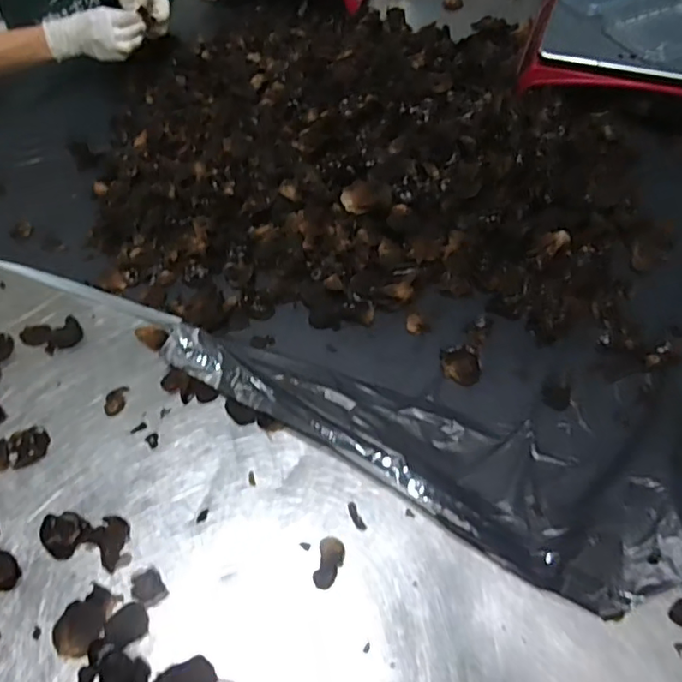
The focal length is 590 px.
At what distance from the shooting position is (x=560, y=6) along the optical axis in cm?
88.7

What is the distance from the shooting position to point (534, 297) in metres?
0.69

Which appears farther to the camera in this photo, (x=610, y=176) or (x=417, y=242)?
(x=610, y=176)

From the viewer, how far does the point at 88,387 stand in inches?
25.31

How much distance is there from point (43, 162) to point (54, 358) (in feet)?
1.22

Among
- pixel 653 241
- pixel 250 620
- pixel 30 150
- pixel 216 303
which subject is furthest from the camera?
pixel 30 150

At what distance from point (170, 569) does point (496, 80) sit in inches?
32.13

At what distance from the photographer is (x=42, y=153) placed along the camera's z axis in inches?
33.86

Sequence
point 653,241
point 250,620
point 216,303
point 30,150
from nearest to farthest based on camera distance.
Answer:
point 250,620
point 216,303
point 653,241
point 30,150

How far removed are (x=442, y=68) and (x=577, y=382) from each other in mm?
461

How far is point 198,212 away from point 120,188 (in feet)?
0.54

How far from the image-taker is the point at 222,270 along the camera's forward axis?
73.1 centimetres

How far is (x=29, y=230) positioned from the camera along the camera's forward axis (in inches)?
29.88

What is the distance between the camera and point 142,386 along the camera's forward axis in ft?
2.10

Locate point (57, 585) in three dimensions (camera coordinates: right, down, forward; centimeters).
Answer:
(-25.7, 21.7, 53.4)

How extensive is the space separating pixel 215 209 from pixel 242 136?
12.6cm

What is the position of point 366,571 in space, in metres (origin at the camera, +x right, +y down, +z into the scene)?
(0.019, 0.199, 0.542)

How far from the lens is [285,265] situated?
716 millimetres

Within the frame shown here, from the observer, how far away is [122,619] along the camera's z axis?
0.52 metres

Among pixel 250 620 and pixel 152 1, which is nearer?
pixel 250 620

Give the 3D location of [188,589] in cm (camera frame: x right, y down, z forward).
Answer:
(-13.8, 21.5, 53.3)

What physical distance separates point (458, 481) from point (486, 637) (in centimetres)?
12.7

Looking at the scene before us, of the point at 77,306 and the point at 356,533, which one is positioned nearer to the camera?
the point at 356,533
